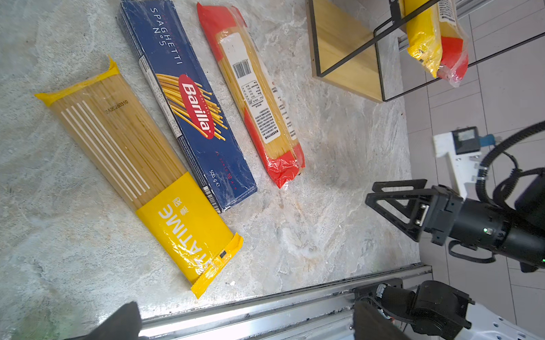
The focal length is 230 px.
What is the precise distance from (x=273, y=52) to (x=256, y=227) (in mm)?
323

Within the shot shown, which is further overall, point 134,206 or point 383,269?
point 383,269

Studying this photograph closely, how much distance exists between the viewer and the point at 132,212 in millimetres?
256

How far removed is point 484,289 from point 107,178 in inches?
36.47

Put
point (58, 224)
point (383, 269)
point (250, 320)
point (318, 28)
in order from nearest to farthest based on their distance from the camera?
1. point (58, 224)
2. point (250, 320)
3. point (318, 28)
4. point (383, 269)

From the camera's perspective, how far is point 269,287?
369 millimetres

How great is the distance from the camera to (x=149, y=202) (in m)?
0.248

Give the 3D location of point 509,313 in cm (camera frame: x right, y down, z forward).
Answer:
(59.9, 34.4, 63.5)

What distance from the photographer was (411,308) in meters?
0.482

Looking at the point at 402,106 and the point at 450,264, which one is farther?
the point at 402,106

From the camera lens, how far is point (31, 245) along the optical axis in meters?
0.195

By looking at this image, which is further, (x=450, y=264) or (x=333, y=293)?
(x=450, y=264)

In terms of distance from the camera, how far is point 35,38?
222 mm

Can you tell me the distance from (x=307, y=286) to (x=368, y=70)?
58.9cm

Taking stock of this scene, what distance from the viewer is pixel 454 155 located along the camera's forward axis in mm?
338

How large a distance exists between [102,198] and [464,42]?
2.034 feet

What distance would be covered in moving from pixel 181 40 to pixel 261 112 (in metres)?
0.152

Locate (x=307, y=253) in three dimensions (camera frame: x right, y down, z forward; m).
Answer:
(0.064, 0.151, 0.439)

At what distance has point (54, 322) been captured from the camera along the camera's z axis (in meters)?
0.197

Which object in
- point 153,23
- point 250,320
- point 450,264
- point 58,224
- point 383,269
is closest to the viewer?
point 58,224

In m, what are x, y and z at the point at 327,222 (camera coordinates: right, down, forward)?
(0.112, 0.105, 0.491)

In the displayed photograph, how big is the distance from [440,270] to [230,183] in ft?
2.535

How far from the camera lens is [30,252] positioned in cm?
19.3
